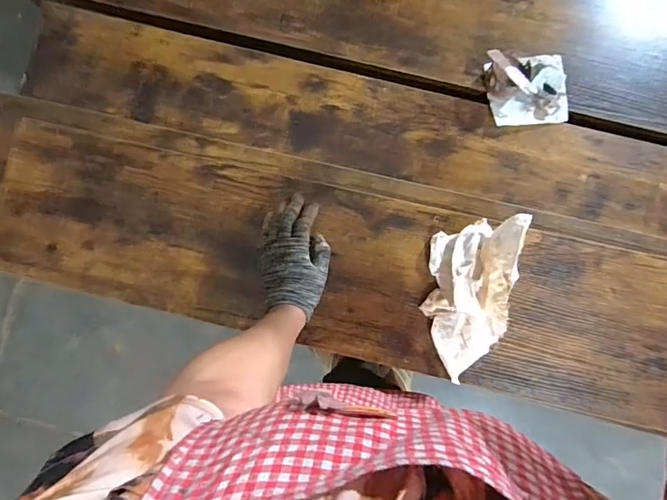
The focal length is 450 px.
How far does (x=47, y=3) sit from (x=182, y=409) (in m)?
0.893

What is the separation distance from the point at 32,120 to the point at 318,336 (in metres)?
0.550

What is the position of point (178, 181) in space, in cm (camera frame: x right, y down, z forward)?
(-23.6, -10.4, 68.2)

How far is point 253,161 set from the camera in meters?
0.706

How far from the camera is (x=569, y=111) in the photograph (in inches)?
30.81

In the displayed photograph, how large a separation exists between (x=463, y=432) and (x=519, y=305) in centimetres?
42.7

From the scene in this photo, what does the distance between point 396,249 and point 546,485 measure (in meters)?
0.432

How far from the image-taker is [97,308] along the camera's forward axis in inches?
62.09

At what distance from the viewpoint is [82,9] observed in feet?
2.715

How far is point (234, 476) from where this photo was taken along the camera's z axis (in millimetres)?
218

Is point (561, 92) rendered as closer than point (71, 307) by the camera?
Yes

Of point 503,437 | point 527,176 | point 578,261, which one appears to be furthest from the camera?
point 527,176

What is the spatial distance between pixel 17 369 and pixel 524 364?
5.380 ft

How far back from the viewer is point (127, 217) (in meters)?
0.680

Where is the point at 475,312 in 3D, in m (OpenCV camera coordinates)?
(0.193, 0.086, 0.609)

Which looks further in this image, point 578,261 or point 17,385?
point 17,385

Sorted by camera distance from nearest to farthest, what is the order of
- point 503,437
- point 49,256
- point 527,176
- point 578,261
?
1. point 503,437
2. point 578,261
3. point 49,256
4. point 527,176

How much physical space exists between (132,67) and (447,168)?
0.610 meters

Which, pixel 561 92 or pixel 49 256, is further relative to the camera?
pixel 561 92

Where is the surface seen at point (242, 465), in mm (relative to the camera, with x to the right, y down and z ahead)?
(-45, 108, 225)

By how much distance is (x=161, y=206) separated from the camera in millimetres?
677

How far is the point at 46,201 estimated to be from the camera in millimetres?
684

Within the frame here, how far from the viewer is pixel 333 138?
2.634ft
